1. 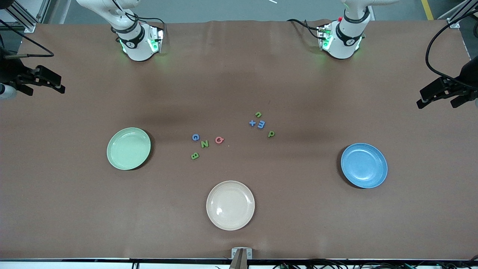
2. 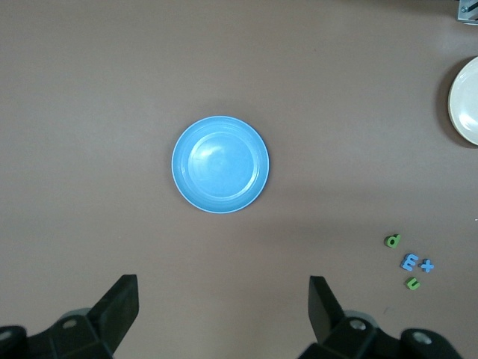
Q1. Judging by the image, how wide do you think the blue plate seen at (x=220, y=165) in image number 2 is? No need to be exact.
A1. About 0.20 meters, judging by the image.

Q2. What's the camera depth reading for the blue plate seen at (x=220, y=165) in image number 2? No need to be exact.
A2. 0.61 meters or so.

